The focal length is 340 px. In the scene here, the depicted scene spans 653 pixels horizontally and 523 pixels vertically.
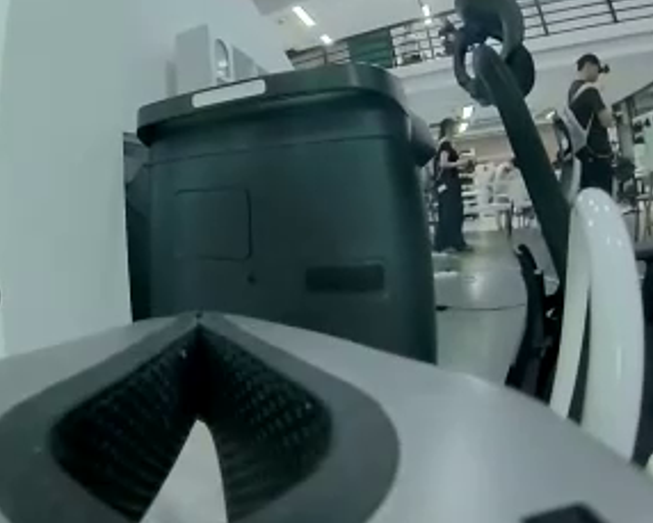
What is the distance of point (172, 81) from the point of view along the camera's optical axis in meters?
1.68

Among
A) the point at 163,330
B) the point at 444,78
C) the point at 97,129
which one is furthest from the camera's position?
the point at 444,78

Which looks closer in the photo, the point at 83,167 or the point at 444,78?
the point at 83,167

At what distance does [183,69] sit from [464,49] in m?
1.63

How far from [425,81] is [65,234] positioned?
528.0 centimetres

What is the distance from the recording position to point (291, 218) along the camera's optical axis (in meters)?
0.55

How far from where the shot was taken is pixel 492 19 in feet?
1.53

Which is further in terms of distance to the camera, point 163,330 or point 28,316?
point 28,316

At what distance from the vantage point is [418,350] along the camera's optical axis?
0.60 m

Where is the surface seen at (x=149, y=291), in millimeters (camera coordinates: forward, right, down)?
(669, -356, 78)

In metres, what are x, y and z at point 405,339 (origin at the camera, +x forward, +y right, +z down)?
(0.581, 0.123, 0.121)

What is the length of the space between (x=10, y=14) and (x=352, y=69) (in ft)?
1.74

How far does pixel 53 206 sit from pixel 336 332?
1.573 feet

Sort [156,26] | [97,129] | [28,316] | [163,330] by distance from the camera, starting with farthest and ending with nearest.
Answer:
[156,26] → [97,129] → [28,316] → [163,330]

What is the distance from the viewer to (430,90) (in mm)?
4730

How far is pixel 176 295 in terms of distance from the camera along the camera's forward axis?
61.9cm

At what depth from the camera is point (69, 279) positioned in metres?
0.45

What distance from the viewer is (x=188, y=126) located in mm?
542

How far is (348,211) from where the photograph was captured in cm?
54.4

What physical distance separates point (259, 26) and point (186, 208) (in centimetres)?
317.3

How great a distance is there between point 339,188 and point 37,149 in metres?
0.47

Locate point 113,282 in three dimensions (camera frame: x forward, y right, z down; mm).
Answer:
(537, -360, 55)

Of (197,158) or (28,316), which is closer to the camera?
(28,316)
